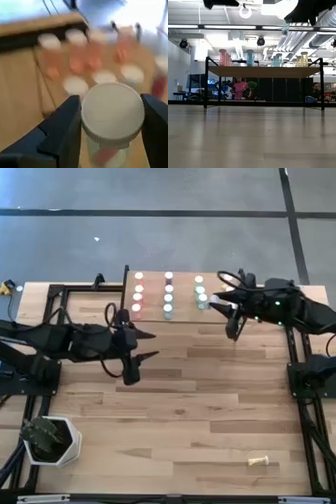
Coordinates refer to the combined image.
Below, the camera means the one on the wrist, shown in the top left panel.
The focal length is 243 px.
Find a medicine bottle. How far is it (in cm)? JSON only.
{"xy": [112, 118], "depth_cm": 9.0}
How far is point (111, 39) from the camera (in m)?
0.415
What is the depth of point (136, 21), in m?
2.674
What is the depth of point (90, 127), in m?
0.089
